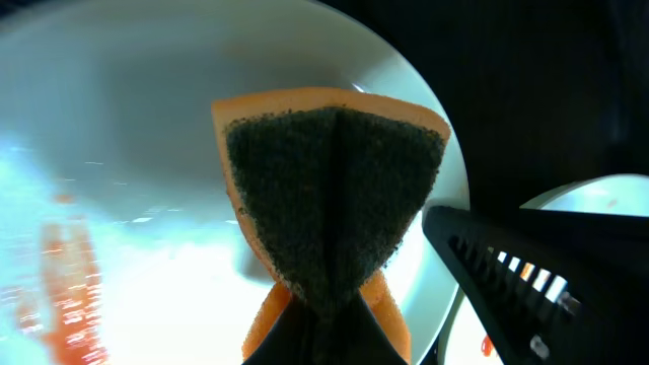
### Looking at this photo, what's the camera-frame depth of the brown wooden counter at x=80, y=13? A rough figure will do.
I don't see the brown wooden counter anywhere in the frame.

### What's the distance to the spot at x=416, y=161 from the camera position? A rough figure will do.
0.07 m

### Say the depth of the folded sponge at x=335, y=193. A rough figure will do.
0.07 m

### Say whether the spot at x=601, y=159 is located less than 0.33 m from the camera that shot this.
yep

